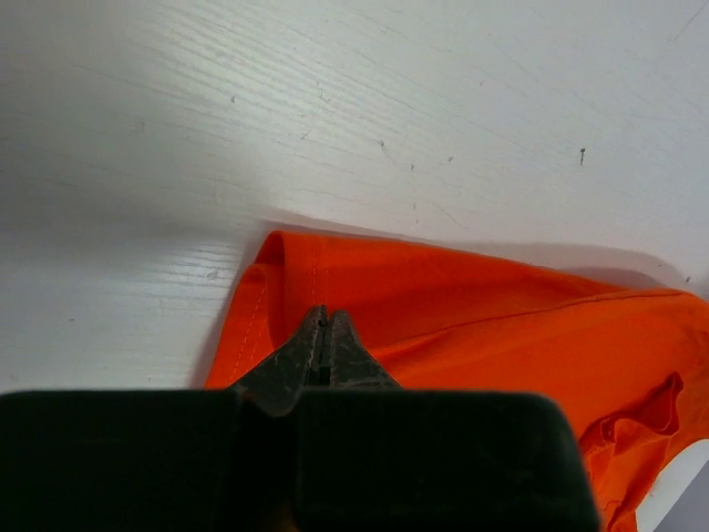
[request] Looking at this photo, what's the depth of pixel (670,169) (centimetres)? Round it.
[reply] Depth: 27 centimetres.
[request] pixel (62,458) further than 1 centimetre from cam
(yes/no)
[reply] yes
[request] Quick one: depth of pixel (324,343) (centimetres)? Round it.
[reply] It's 11 centimetres away.
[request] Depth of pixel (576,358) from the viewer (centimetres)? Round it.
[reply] I'd say 32 centimetres.
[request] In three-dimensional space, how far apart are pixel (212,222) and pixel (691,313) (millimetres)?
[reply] Somewhere around 408 millimetres.
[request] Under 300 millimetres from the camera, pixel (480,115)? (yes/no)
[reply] yes
